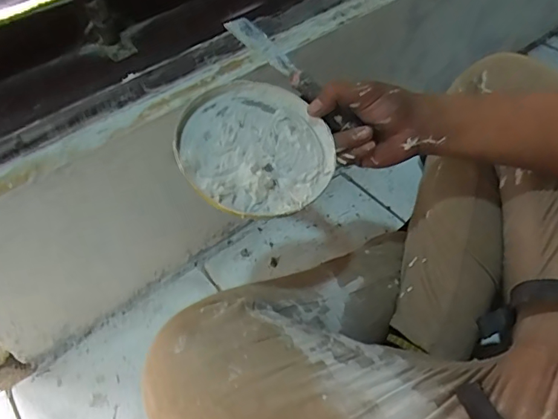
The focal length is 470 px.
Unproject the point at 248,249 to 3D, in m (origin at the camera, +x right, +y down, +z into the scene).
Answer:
(-0.049, 0.065, 0.760)

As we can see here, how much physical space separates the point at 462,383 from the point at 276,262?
0.366 metres

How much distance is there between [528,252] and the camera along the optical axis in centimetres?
51.9

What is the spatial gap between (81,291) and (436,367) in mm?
455

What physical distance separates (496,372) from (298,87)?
342mm

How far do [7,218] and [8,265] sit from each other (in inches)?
2.50

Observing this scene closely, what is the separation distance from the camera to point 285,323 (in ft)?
1.479

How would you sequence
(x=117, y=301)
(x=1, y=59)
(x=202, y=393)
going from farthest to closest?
(x=117, y=301) > (x=1, y=59) > (x=202, y=393)

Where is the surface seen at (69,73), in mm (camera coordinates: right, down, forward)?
(-241, -156, 531)

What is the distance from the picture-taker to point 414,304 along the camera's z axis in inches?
22.57

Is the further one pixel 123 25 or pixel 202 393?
pixel 123 25

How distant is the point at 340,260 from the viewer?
0.617m

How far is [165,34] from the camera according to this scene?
614mm

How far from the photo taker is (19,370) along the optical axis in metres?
0.651

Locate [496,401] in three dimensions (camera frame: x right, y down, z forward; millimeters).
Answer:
(191, 168, 415)

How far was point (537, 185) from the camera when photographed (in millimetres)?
529

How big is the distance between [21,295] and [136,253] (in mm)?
147

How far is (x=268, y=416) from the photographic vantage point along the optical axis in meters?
0.386

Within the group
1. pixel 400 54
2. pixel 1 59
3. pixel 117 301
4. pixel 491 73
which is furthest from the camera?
pixel 400 54

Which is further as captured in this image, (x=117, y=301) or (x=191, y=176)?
(x=117, y=301)

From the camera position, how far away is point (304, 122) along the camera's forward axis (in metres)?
0.481

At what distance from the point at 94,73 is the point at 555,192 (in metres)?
0.538

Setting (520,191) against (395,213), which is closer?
(520,191)
